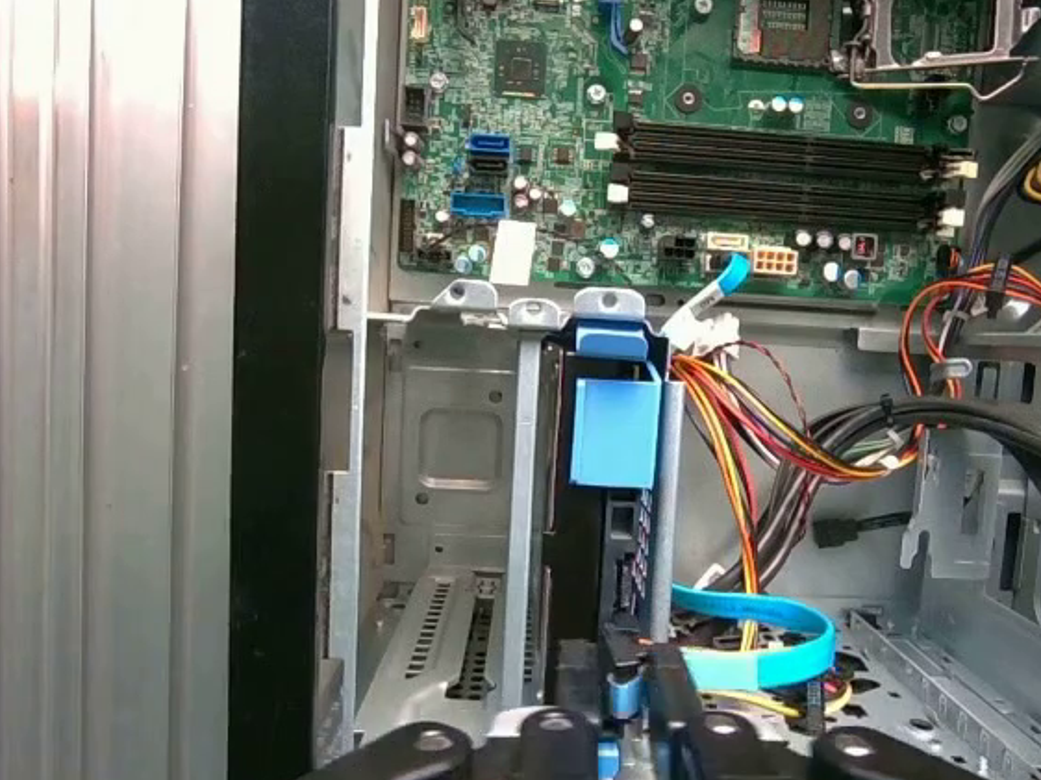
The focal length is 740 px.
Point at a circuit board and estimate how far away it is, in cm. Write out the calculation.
Pixel: (528, 56)
Edge pixels: (405, 99), (966, 126)
Span in pixels = sqrt((966 - 405)^2 + (126 - 99)^2) = 562 px
Actual span ≈ 23.8 cm
Depth = focal length * actual span / span in pixels = 740 * 23.8 / 562 = 31.3 cm
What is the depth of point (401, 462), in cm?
33.0
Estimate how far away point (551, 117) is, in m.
0.305
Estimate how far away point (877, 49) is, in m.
0.302
